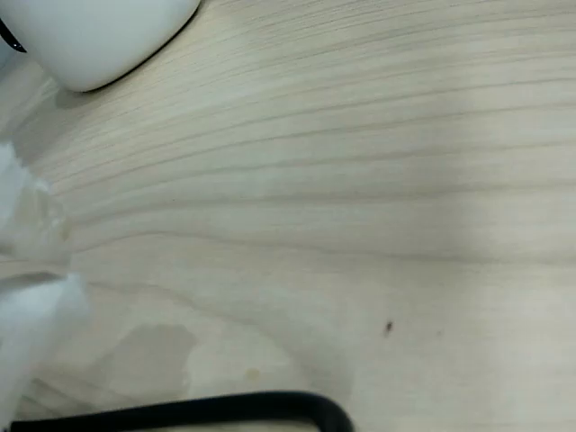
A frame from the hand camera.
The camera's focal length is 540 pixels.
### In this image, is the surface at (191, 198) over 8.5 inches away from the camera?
no

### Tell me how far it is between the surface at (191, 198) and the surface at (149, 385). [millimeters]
approximately 44 millimeters

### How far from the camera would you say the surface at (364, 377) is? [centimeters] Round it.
approximately 7 centimeters

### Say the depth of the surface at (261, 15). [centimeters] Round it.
approximately 16 centimeters

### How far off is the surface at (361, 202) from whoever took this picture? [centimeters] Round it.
approximately 9 centimeters

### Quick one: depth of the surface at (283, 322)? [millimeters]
approximately 83 millimeters

